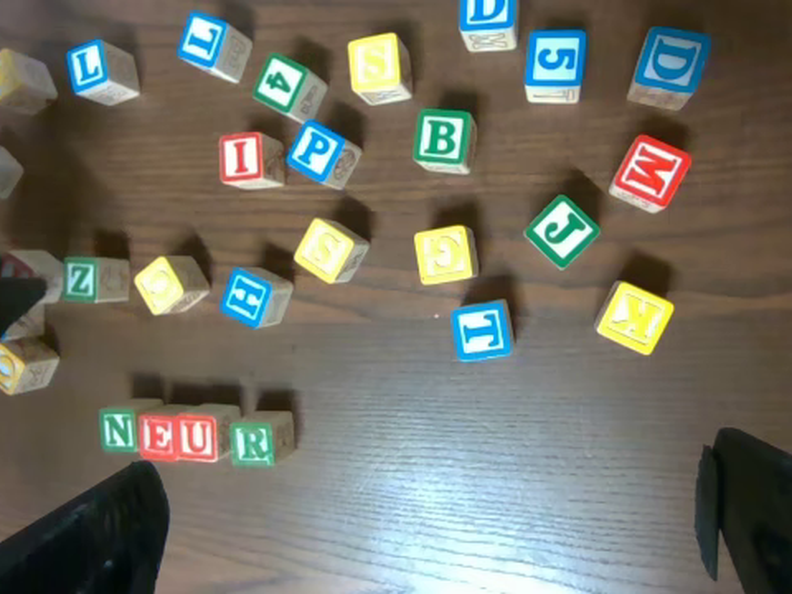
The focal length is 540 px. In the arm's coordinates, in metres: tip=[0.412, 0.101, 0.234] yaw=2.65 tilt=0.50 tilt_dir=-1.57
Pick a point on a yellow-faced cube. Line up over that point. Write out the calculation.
Yellow-faced cube: at (447, 263)
Spot straight below the gripper: (517, 354)
Error right in the image ≈ -0.037 m
Error up in the image ≈ 0.054 m
Image right, in the arm's axes = (cos(yaw), sin(yaw)) = (cos(2.65), sin(2.65)) = (-0.882, 0.472)
Image up, in the arm's axes = (-sin(yaw), cos(yaw)) = (-0.472, -0.882)
Move = error right * image right + error up * image up = -0.037 * (-0.882, 0.472) + 0.054 * (-0.472, -0.882) = (0.007, -0.065) m
Target = tip + move = (0.412, 0.101) + (0.007, -0.065) = (0.419, 0.036) m
Length of the move = sqrt(0.007^2 + (-0.065)^2) = 0.065 m
Lined up before moving (within 0.02 m)? 0.065 >= 0.02, so no
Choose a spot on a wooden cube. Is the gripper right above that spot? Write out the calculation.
Wooden cube: at (18, 83)
Spot straight below the gripper: (517, 354)
Error right in the image ≈ -0.347 m
Error up in the image ≈ 0.184 m
Image right, in the arm's axes = (cos(yaw), sin(yaw)) = (cos(2.65), sin(2.65)) = (-0.882, 0.472)
Image up, in the arm's axes = (-sin(yaw), cos(yaw)) = (-0.472, -0.882)
Move = error right * image right + error up * image up = -0.347 * (-0.882, 0.472) + 0.184 * (-0.472, -0.882) = (0.219, -0.326) m
Target = tip + move = (0.412, 0.101) + (0.219, -0.326) = (0.631, -0.225) m
Length of the move = sqrt(0.219^2 + (-0.326)^2) = 0.393 m
Lined up (within 0.02 m)? 0.393 >= 0.02, so no
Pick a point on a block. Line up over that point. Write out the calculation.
Block: at (657, 164)
Spot straight below the gripper: (517, 354)
Error right in the image ≈ 0.074 m
Error up in the image ≈ 0.104 m
Image right, in the arm's axes = (cos(yaw), sin(yaw)) = (cos(2.65), sin(2.65)) = (-0.882, 0.472)
Image up, in the arm's axes = (-sin(yaw), cos(yaw)) = (-0.472, -0.882)
Move = error right * image right + error up * image up = 0.074 * (-0.882, 0.472) + 0.104 * (-0.472, -0.882) = (-0.114, -0.057) m
Target = tip + move = (0.412, 0.101) + (-0.114, -0.057) = (0.298, 0.044) m
Length of the move = sqrt((-0.114)^2 + (-0.057)^2) = 0.127 m
Lined up before moving (within 0.02 m)? 0.127 >= 0.02, so no
